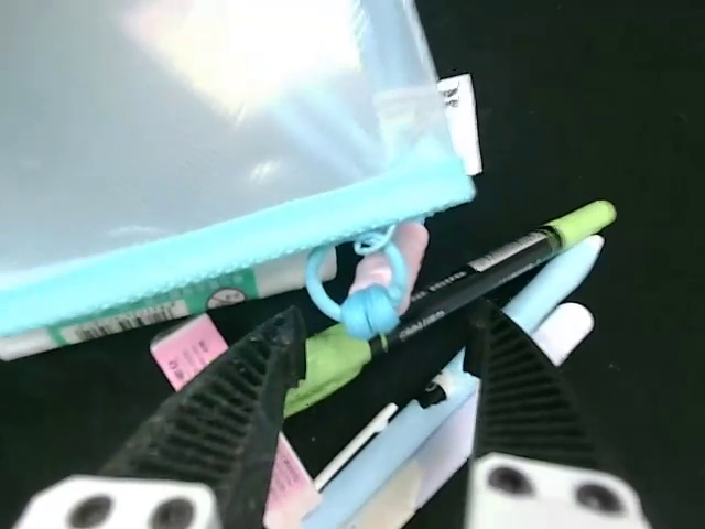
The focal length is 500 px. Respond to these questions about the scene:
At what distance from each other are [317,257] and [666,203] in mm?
142

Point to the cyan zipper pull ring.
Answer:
[355, 295]

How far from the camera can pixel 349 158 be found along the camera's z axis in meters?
0.151

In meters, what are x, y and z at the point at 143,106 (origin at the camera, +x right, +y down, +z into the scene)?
(-0.055, -0.042, 0.137)

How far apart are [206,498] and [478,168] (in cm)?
12.9

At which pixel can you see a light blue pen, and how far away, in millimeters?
[529, 303], 162 millimeters

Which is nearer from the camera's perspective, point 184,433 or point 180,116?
point 184,433

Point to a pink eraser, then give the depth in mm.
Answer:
(188,353), 123 mm

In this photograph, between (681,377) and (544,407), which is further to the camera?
(681,377)

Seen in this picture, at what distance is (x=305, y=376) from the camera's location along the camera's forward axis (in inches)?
4.94

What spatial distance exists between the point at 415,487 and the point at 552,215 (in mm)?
100

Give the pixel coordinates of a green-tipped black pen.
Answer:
(485, 268)

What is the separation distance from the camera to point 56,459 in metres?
0.130

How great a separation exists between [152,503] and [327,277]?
7.9 centimetres

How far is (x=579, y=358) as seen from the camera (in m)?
0.175

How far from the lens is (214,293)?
12.8 cm

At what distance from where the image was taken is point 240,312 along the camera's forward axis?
143mm

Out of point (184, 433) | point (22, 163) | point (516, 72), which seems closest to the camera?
point (184, 433)

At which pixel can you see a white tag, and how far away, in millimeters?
(459, 108), 163 millimeters

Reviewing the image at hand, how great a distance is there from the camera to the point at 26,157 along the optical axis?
0.422 ft

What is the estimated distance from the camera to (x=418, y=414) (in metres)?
0.149

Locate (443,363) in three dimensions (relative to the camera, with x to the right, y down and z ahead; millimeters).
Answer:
(31, 33, 160)
